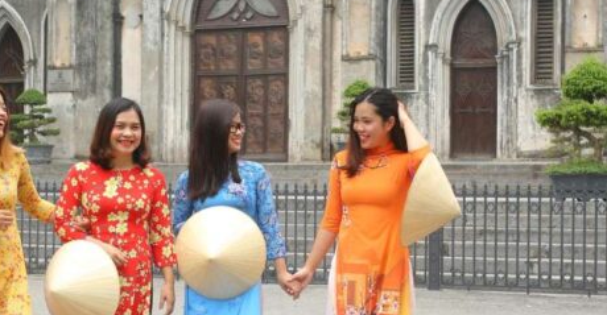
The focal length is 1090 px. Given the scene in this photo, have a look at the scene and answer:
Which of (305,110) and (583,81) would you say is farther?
(305,110)

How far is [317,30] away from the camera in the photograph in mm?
21651

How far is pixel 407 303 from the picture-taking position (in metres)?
5.07

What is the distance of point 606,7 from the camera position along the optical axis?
20.5 meters

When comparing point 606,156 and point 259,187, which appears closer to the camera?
point 259,187

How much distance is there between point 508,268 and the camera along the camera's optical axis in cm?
1384

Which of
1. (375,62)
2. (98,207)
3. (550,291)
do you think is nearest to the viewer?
(98,207)

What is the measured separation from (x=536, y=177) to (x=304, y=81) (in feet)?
16.7

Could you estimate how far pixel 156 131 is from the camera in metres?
22.7

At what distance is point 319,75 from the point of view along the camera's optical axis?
71.1 feet

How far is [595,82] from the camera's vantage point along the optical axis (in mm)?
17204

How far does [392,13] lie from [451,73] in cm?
165

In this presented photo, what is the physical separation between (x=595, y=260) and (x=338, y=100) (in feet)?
32.2

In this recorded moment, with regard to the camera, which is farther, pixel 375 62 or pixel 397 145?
pixel 375 62

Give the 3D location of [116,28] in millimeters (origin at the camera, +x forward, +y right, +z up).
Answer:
(23155, -3977, 2759)

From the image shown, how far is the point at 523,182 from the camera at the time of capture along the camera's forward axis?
19.1 metres

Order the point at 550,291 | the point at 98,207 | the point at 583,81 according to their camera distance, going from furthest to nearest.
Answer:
the point at 583,81 > the point at 550,291 > the point at 98,207

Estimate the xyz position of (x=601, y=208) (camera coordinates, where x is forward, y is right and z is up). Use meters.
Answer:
(14.81, 3.95, -0.69)

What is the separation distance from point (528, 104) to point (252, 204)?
16364 millimetres

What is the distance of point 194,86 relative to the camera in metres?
23.1

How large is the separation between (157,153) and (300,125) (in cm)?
316

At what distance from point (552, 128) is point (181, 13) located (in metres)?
8.58

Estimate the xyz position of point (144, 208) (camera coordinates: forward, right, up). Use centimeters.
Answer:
(486, -71, -23)
